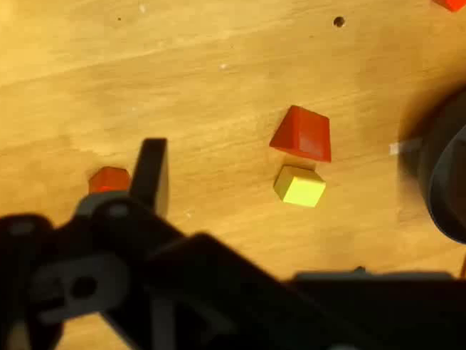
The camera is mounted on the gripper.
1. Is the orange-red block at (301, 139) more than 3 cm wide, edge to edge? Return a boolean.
true
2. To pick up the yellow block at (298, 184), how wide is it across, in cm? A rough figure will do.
Just about 4 cm.
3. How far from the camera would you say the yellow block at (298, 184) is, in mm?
475 mm.
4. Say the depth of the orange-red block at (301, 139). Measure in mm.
448 mm, roughly.
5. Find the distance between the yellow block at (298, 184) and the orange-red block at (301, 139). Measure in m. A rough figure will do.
approx 0.05 m
